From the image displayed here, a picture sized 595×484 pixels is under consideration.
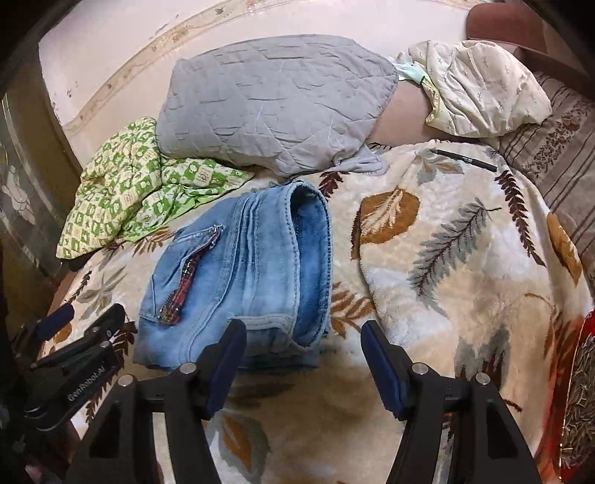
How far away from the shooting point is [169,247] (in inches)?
9.85

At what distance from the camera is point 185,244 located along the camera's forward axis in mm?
238

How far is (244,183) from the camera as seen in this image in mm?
470

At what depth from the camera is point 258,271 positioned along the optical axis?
0.200 m

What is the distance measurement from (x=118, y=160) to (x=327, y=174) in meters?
0.611

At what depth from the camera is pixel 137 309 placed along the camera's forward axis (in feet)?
0.951

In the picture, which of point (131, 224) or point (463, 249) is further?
point (131, 224)

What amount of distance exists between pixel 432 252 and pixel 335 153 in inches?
9.33

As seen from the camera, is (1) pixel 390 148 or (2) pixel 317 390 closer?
(2) pixel 317 390

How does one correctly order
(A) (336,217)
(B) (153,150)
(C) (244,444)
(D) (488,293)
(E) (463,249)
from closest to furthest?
(C) (244,444) → (D) (488,293) → (E) (463,249) → (A) (336,217) → (B) (153,150)

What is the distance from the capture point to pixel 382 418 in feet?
0.476

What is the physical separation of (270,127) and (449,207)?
1.073 feet

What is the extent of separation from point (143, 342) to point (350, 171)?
40.3 cm

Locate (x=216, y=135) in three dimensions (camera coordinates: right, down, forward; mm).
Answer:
(-173, -258, 389)

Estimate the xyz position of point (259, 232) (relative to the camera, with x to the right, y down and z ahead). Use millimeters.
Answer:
(-38, -28, 205)

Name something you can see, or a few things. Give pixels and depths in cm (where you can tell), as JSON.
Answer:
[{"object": "black pen", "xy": [465, 159], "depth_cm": 34.8}, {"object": "cream pillow", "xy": [480, 86]}, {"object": "striped sheet", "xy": [558, 156]}]

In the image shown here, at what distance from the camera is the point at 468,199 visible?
10.70 inches

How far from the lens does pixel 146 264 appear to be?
36.0 centimetres
